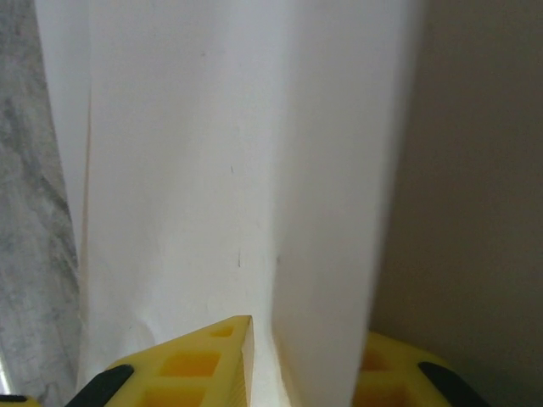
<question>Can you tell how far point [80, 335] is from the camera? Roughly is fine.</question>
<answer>Approx. 25cm.</answer>
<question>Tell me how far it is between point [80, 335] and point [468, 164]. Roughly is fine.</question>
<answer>Approx. 28cm.</answer>
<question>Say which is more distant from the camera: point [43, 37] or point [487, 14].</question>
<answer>Point [43, 37].</answer>
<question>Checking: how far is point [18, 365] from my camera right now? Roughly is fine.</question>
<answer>Approx. 45cm.</answer>
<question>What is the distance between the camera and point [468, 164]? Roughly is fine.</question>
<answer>Approx. 6cm.</answer>
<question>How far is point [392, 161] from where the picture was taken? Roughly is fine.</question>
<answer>Approx. 8cm.</answer>
